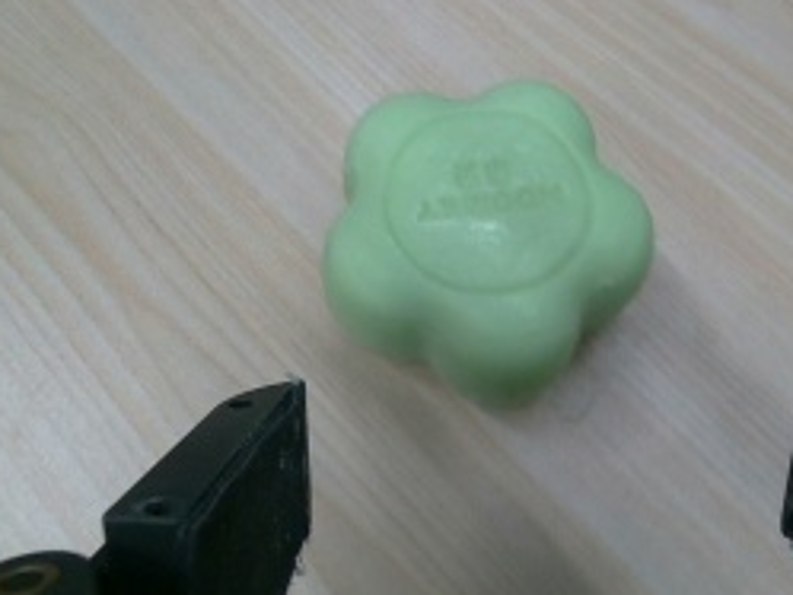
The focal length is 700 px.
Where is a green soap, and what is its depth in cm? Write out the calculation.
Position in the image: (492, 237)
Edge pixels: (348, 160), (630, 301)
Apparent span = sqrt((630 - 348)^2 + (301 - 160)^2) = 315 px
Actual span: about 6.2 cm
Distance = focal length * actual span / apparent span = 700 * 6.2 / 315 = 13.8 cm
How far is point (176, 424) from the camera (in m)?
0.15
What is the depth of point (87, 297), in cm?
15.8
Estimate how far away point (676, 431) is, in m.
0.16
